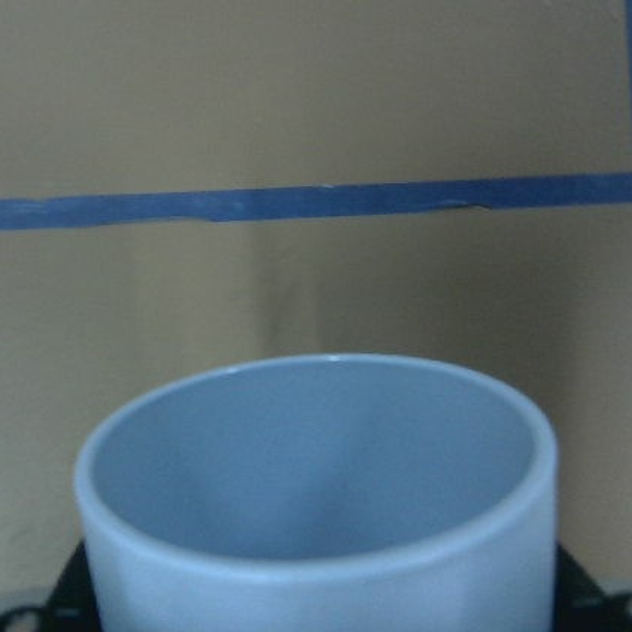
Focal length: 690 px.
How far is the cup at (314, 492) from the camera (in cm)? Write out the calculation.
Physical span ~ 10.4 cm
Endpoints: (76, 492), (555, 492)
Span in the image = 555 - 76 = 479 px
Depth = focal length * physical span / span in the image = 690 * 10.4 / 479 = 15.0 cm
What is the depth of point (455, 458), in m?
0.162
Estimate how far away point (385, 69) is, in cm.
21.8
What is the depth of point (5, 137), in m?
0.210
